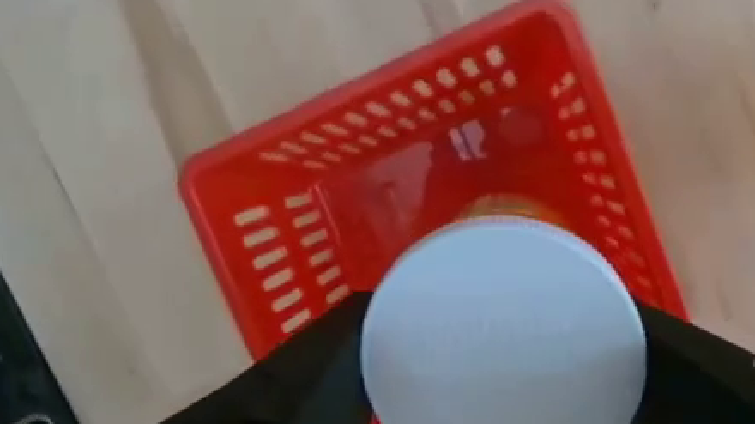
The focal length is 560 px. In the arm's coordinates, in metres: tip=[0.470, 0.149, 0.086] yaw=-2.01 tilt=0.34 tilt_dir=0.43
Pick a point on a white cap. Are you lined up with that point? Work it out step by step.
White cap: pixel (501, 352)
Going straight down, the gripper lands at: (499, 313)
Gap right in the picture ≈ 0.005 m
Gap up in the picture ≈ 0.003 m
Picture right, in the arm's axes = (cos(yaw), sin(yaw)) = (cos(-2.01), sin(-2.01)) = (-0.425, -0.905)
Picture up, in the arm's axes = (-sin(yaw), cos(yaw)) = (0.905, -0.425)
Move = gap right × picture right + gap up × picture up = 0.005 × (-0.425, -0.905) + 0.003 × (0.905, -0.425) = (0.001, -0.006) m
Goal = tip + move = (0.470, 0.149) + (0.001, -0.006) = (0.471, 0.143) m
Distance to move = √(0.001² + (-0.006)²) = 0.006 m
Lined up (within 0.02 m)? 0.006 < 0.02, so yes
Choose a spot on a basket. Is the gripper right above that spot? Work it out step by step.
Basket: pixel (479, 121)
Going straight down, the gripper lands at: (499, 313)
Gap right in the picture ≈ -0.021 m
Gap up in the picture ≈ 0.040 m
Picture right, in the arm's axes = (cos(yaw), sin(yaw)) = (cos(-2.01), sin(-2.01)) = (-0.425, -0.905)
Picture up, in the arm's axes = (-sin(yaw), cos(yaw)) = (0.905, -0.425)
Move = gap right × picture right + gap up × picture up = -0.021 × (-0.425, -0.905) + 0.040 × (0.905, -0.425) = (0.045, 0.002) m
Goal = tip + move = (0.470, 0.149) + (0.045, 0.002) = (0.515, 0.151) m
Distance to move = √(0.045² + 0.002²) = 0.045 m
Lined up (within 0.02 m)? 0.045 ≥ 0.02, so no
